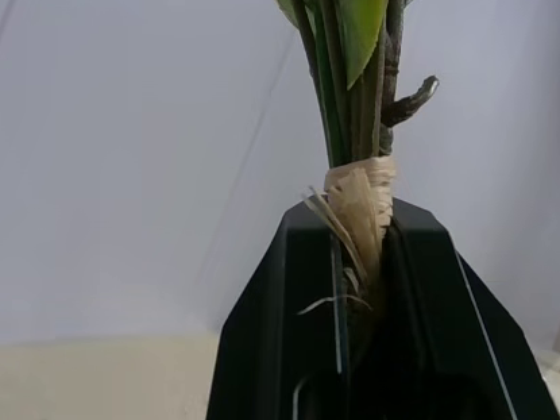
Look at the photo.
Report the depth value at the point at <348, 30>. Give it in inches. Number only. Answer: 3.5
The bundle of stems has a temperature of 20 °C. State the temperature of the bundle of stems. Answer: 20 °C
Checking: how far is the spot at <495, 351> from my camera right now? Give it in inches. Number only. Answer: 2.4
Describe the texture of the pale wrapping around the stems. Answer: It looks dry and fibrous, with thin strands fraying loose.
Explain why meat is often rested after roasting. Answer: Resting helps the meat keep more of its juices when it is cut.
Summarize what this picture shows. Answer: A dark gripper holds a bundle of green and brown stems tied with pale, straw-like material in front of a plain, light background.
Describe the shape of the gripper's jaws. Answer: They are angular and taper toward their tips.
